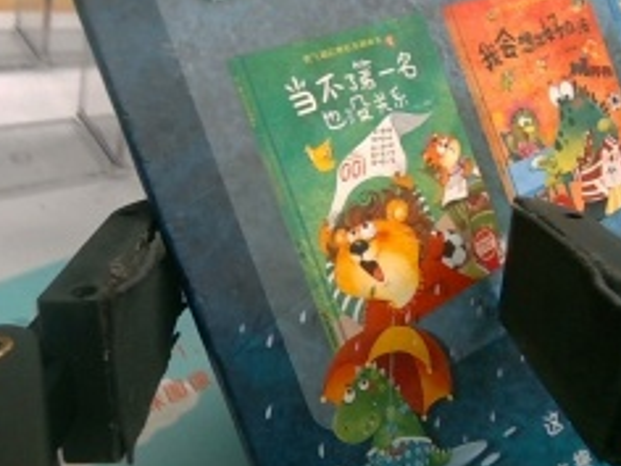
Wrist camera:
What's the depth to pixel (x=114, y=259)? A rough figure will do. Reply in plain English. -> It's roughly 77 mm from the lens.
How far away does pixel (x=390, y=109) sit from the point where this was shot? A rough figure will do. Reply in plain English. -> The depth is 114 mm.
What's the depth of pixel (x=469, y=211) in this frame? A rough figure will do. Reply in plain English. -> Looks like 119 mm.
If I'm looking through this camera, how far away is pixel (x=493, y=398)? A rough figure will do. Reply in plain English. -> Somewhere near 117 mm.
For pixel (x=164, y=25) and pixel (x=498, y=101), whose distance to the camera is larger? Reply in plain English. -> It's pixel (x=498, y=101).
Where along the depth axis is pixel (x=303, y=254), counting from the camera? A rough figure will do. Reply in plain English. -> 105 mm.
